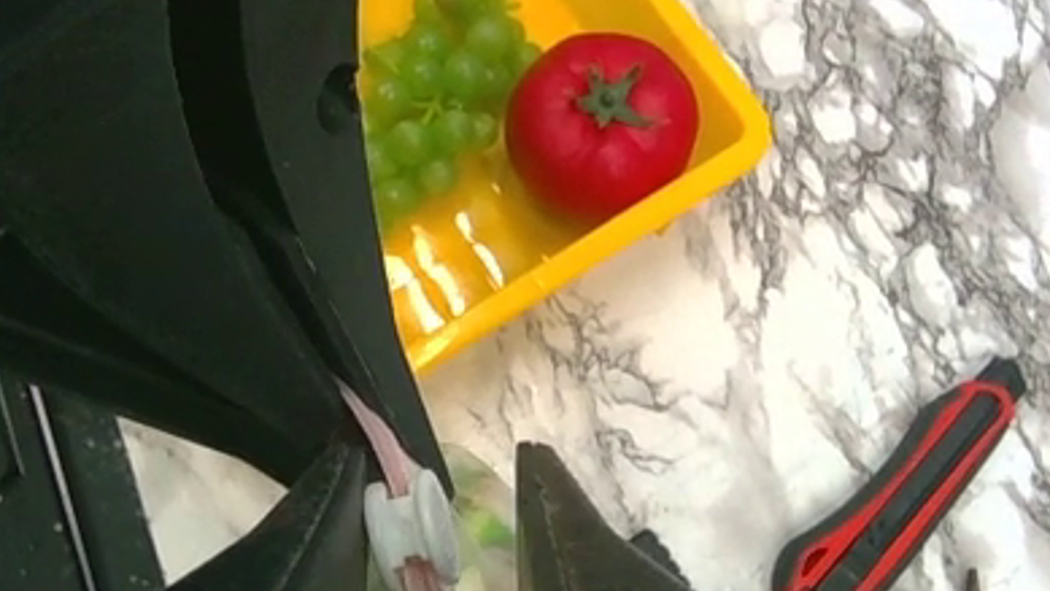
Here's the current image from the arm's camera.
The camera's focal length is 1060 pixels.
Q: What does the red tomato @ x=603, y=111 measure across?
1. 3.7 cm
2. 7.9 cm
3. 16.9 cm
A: 2.
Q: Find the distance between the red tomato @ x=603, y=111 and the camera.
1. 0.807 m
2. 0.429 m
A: 2.
